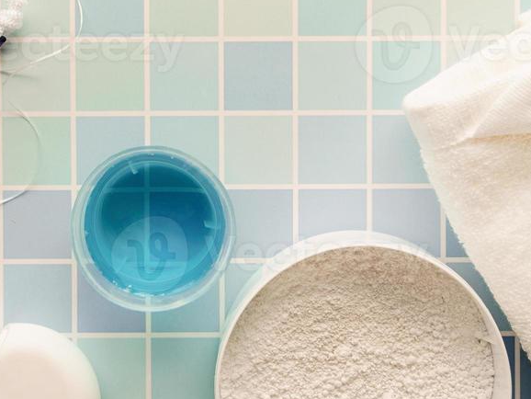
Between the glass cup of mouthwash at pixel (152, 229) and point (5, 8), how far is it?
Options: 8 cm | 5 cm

8 cm

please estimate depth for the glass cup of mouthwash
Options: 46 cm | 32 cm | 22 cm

32 cm

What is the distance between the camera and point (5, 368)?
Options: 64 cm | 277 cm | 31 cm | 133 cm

31 cm

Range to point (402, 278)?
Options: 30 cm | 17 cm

30 cm

